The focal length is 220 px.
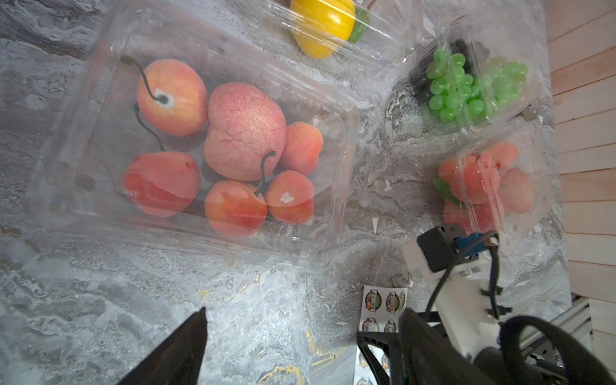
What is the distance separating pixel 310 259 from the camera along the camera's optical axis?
0.224 meters

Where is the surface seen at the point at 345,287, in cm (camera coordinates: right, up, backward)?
(4.7, -9.3, -23.8)

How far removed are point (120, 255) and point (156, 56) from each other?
151mm

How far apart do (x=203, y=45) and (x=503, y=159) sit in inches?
14.85

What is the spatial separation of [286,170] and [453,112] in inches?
9.04

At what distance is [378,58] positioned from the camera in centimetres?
27.6

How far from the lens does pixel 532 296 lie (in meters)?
0.396

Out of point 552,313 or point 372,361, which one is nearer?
point 372,361

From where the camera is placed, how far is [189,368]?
0.082 metres

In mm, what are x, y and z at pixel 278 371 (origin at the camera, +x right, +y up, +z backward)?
(-22, -155, -204)

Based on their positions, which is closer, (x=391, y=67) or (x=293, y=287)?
(x=293, y=287)

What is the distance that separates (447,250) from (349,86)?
19.3 cm

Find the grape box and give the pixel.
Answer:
(500, 43)

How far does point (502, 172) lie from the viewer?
0.919ft

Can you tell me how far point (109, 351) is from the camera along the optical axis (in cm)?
15.6

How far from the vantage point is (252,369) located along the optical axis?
195mm

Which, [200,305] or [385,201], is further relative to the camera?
[385,201]

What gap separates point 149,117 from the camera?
0.149 meters
